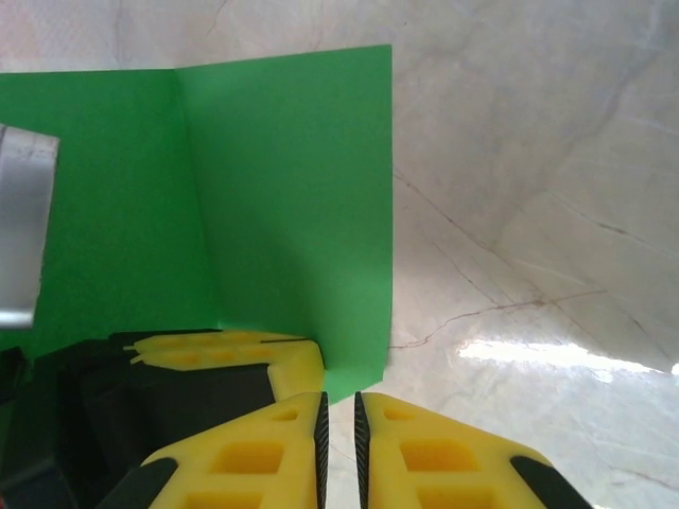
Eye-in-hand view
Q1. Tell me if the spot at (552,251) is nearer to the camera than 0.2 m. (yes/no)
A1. Yes

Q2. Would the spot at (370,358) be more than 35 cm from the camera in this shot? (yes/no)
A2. No

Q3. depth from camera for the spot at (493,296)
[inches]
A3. Roughly 4.1 in.

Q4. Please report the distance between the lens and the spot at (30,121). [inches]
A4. Maybe 4.9 in.

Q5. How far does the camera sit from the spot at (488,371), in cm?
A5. 11.4 cm.

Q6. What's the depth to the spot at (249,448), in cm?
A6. Estimated at 7.1 cm.

